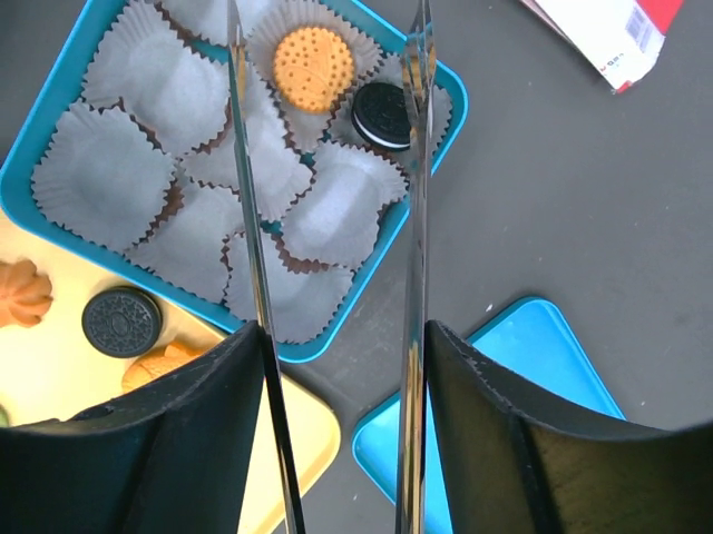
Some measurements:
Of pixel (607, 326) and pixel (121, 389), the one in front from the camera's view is pixel (121, 389).
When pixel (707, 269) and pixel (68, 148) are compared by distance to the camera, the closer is pixel (68, 148).
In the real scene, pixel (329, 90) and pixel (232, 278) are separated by 0.12 m, point to point.
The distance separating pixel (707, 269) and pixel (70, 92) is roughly 0.45 m.
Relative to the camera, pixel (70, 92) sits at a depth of 0.22 m.
